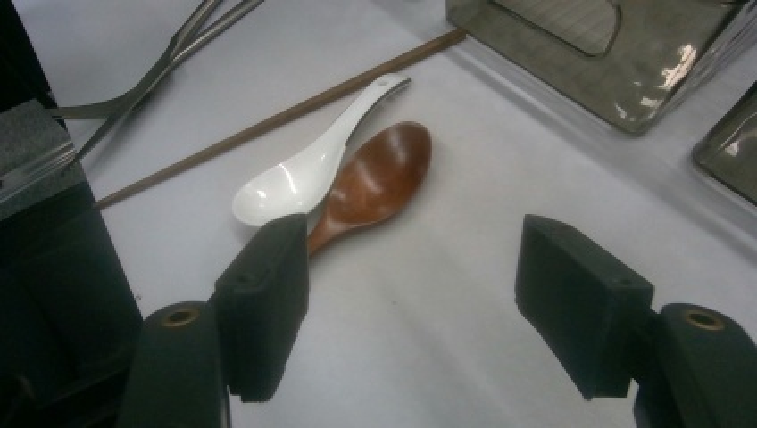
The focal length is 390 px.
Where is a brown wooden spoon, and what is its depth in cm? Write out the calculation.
Location: (379, 179)
Opposite edges: (344, 168), (391, 215)
Apparent span = sqrt((391 - 344)**2 + (215 - 168)**2) = 66 px
Real span ~ 3.4 cm
Distance from the camera = focal length * real span / apparent span = 390 * 3.4 / 66 = 20.1 cm
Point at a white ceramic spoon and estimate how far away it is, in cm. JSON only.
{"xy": [282, 191], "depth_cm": 20.3}
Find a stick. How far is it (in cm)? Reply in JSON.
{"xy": [452, 38], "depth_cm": 25.7}
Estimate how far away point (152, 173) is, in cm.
23.2
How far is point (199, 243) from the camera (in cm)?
20.6
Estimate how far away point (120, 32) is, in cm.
30.6
